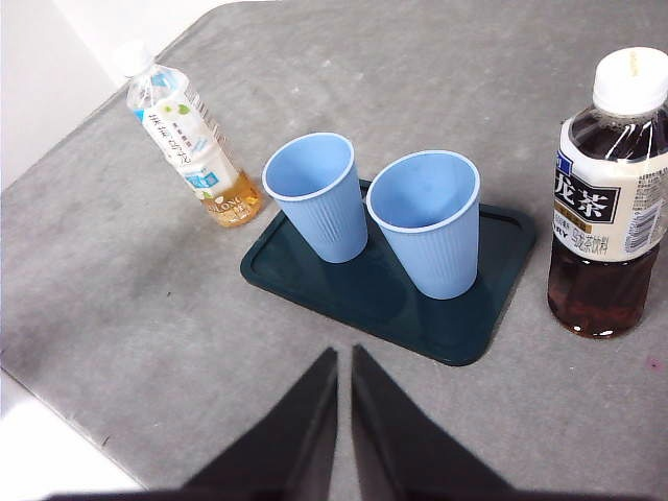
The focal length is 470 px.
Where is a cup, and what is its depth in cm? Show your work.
Position in the image: (423, 197)
Edges: (421, 291), (424, 151)
Apparent size = sqrt((424 - 421)**2 + (291 - 151)**2) = 140 px
Real size ~ 11.7 cm
Distance from the camera = focal length * real size / apparent size = 470 * 11.7 / 140 = 39.3 cm
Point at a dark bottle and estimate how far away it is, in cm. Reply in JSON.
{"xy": [611, 180], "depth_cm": 23.4}
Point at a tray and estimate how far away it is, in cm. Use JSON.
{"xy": [367, 292], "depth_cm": 43.5}
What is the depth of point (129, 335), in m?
0.496
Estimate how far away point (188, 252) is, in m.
0.550
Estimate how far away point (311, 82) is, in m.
0.696
